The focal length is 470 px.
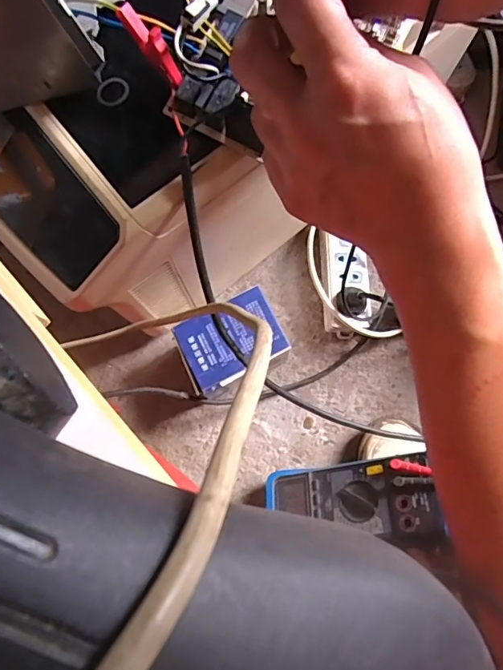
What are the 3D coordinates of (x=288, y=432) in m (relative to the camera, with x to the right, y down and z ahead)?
(0.047, 0.124, 0.590)

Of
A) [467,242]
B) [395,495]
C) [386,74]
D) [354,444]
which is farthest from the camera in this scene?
[354,444]

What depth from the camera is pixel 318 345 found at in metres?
0.604

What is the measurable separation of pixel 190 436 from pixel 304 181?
430mm

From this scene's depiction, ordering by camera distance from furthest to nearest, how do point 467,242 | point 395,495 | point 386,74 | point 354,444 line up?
1. point 354,444
2. point 395,495
3. point 467,242
4. point 386,74

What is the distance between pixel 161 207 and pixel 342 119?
0.166m

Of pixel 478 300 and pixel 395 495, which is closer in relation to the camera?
pixel 478 300

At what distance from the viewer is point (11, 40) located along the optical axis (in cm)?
28.1

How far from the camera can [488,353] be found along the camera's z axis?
20.9 centimetres

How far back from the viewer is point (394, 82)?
18.6 cm

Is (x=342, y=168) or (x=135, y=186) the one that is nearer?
(x=342, y=168)

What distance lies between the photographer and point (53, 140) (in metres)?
0.337

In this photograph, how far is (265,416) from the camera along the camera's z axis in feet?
1.952

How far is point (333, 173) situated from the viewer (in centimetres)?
21.0

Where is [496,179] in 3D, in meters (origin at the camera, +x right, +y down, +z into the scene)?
(0.334, -0.211, 0.642)

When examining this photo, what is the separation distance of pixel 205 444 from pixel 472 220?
454mm

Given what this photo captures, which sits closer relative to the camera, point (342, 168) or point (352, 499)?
point (342, 168)

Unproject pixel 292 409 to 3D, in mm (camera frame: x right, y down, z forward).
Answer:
(52, 95, 593)

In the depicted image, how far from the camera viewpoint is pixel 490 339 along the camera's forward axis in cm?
20.8

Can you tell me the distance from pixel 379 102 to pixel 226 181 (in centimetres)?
17.0

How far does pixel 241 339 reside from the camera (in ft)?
1.729

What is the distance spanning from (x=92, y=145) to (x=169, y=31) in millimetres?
300

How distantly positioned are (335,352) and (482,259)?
40.1 centimetres
